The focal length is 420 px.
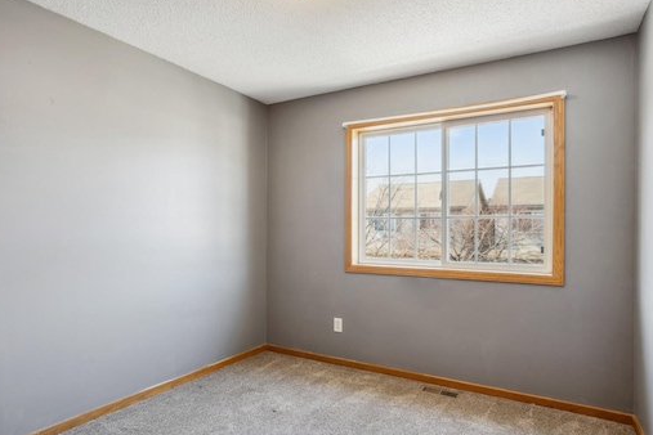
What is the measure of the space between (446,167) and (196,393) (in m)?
2.49

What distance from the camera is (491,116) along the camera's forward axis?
320 centimetres

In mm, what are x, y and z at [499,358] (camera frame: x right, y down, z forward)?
(1201, 994, 3040)

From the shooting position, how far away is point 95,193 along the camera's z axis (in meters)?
2.52

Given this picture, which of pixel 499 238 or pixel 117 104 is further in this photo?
pixel 499 238

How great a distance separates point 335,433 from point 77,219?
1955 millimetres

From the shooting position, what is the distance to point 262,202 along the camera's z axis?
401 cm

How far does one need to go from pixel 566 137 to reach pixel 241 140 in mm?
2464

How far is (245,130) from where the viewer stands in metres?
3.82

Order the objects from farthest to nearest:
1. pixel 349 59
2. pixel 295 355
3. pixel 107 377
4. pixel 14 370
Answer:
pixel 295 355, pixel 349 59, pixel 107 377, pixel 14 370

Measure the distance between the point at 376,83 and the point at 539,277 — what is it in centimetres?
191

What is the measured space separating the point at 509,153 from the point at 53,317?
3.14 metres

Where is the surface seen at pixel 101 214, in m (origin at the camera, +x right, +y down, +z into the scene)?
(-1.41, -0.02, 2.54)

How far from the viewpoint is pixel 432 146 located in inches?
136

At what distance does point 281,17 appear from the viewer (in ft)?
7.99

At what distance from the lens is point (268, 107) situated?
4090mm

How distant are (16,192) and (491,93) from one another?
3054 millimetres

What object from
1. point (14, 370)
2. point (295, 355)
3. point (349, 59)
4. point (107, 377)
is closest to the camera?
point (14, 370)

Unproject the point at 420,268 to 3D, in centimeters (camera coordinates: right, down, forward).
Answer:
(72, 40, 334)

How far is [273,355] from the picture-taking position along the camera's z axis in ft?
12.6

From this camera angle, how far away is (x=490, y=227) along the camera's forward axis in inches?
127

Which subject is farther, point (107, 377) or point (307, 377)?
point (307, 377)

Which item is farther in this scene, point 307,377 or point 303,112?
point 303,112
